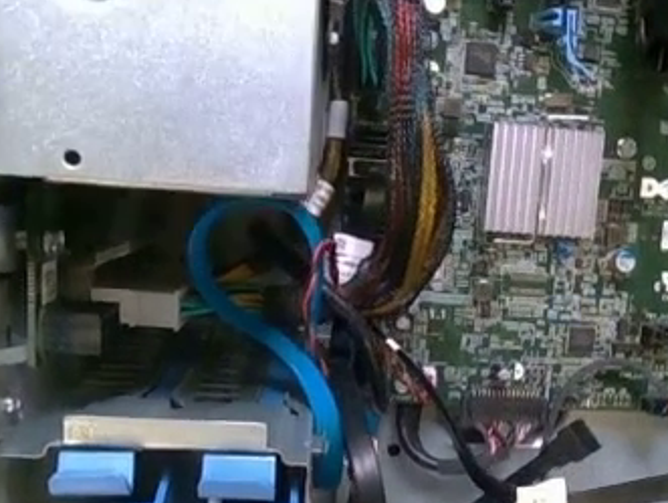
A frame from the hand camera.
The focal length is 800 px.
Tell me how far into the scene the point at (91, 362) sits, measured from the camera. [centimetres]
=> I'd say 22.1 cm.
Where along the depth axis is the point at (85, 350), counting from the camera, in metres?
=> It's roughly 0.192 m from the lens.
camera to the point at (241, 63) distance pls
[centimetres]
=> It's 16.1 cm away.
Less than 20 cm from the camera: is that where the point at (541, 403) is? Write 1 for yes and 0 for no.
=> 0
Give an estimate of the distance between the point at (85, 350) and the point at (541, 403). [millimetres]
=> Around 192 mm.
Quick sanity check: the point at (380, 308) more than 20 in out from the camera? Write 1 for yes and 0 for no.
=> 0
